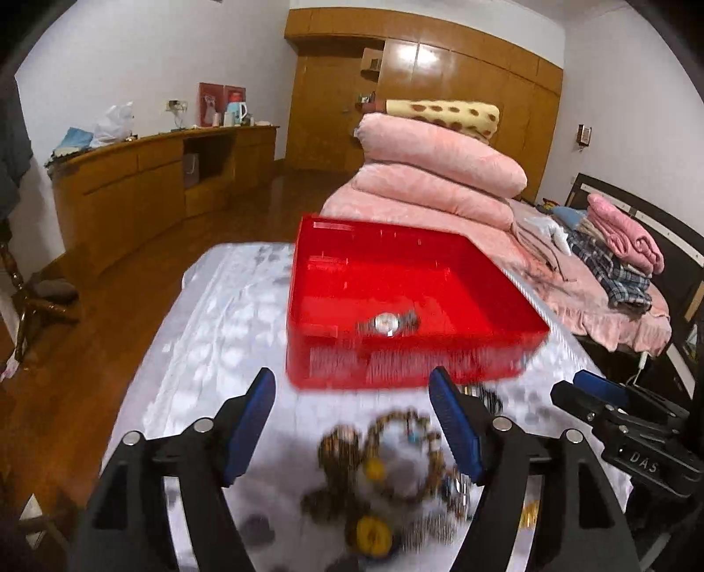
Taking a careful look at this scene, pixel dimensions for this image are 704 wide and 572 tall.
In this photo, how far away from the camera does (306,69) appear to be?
2755 millimetres

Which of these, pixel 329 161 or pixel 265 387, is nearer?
pixel 265 387

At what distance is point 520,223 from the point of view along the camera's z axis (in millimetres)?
905

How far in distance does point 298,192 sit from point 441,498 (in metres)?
2.635

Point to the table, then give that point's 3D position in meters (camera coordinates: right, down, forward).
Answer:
(210, 334), at (-0.138, 0.034, 0.237)

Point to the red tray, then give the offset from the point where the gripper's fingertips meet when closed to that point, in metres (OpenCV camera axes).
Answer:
(505, 303), offset (0.187, -0.030, 0.162)

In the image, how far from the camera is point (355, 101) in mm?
2938

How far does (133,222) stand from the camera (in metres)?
1.067

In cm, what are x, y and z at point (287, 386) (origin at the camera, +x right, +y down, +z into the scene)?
(-5.3, 7.1, 21.0)

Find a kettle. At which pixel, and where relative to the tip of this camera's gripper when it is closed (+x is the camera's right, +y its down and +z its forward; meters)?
(236,113), offset (-0.945, -1.546, 1.538)

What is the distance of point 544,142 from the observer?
233.4cm

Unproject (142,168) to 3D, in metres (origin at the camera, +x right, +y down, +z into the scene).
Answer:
(-1.127, -0.702, 0.995)

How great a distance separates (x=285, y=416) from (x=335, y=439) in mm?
46

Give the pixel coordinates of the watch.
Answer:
[388, 323]

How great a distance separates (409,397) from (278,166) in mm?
3777

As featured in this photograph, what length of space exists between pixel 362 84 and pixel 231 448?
3.973 metres

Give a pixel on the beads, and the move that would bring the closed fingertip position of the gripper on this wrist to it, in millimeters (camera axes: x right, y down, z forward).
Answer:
(388, 457), offset (26, 80, 41)

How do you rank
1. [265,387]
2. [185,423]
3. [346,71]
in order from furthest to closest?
[346,71] > [185,423] > [265,387]

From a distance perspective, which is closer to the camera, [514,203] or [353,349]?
[353,349]

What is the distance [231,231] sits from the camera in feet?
5.047

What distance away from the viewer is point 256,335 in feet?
0.819

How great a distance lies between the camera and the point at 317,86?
2.896 m
